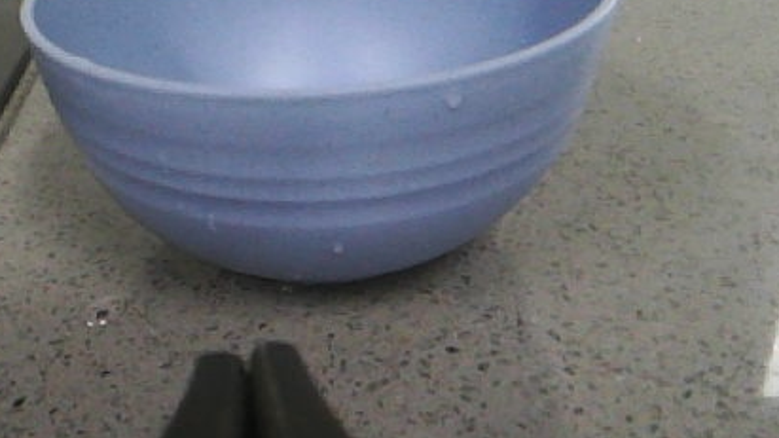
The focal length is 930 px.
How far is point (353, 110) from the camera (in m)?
0.19
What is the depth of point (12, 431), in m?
0.21
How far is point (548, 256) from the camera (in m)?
0.25
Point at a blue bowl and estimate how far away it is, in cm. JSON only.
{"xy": [315, 93], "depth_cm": 19.0}
